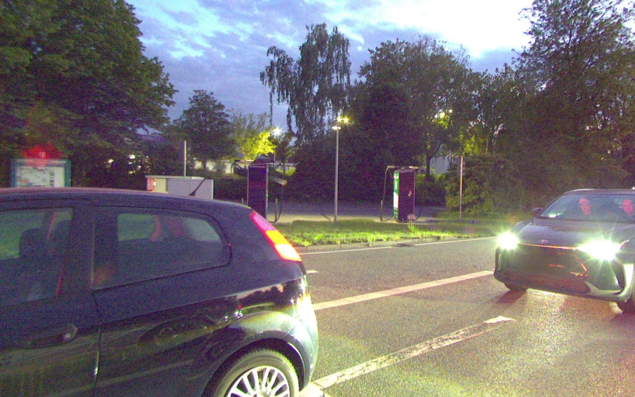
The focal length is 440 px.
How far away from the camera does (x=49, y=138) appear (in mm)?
21257

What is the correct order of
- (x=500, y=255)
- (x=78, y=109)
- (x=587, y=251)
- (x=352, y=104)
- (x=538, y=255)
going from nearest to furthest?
(x=587, y=251) → (x=538, y=255) → (x=500, y=255) → (x=78, y=109) → (x=352, y=104)

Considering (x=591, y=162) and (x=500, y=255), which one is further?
(x=591, y=162)

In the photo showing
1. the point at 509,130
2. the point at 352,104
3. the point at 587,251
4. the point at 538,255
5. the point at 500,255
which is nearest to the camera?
the point at 587,251

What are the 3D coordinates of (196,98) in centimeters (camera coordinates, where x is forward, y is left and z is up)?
(4699, 1275, 1023)

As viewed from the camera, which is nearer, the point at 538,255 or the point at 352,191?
the point at 538,255

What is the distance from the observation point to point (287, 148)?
56464mm

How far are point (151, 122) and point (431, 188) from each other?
88.9 feet

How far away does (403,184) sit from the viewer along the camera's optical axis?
18355 millimetres

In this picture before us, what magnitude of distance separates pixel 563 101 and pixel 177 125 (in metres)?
37.1

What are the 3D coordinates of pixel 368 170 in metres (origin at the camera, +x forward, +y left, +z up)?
(35.47, -4.22, 2.17)

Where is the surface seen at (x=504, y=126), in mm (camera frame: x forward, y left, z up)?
(52799, -23335, 8635)

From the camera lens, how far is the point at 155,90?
23.1m

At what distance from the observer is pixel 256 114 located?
71291 millimetres

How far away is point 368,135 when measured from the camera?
1417 inches

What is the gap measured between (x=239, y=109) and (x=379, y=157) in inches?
1693

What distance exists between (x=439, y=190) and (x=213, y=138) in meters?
23.4

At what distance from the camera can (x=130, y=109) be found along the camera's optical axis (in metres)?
21.7

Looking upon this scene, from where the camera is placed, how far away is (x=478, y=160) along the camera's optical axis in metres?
23.7

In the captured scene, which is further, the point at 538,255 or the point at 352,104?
the point at 352,104

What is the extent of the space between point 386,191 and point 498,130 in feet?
80.0

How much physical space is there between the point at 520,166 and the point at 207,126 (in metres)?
30.6

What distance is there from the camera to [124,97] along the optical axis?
20581 mm
